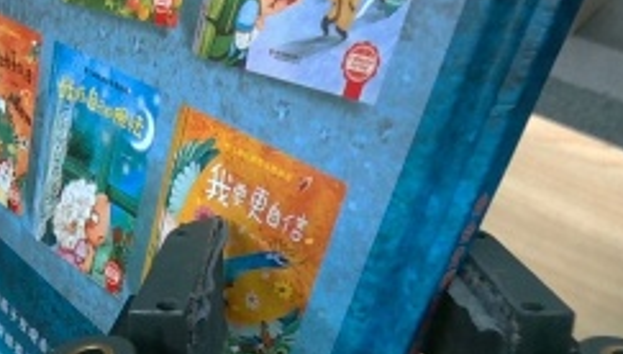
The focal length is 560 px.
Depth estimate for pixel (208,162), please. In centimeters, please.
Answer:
I'd estimate 9.6 centimeters.
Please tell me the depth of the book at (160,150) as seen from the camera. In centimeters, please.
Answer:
That's 10.3 centimeters.
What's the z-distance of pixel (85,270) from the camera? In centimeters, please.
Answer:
Roughly 13.1 centimeters.
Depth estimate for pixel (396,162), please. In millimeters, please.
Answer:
About 78 millimeters.
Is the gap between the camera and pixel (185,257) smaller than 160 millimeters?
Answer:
yes
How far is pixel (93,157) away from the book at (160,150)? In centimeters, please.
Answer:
approx 2.7 centimeters
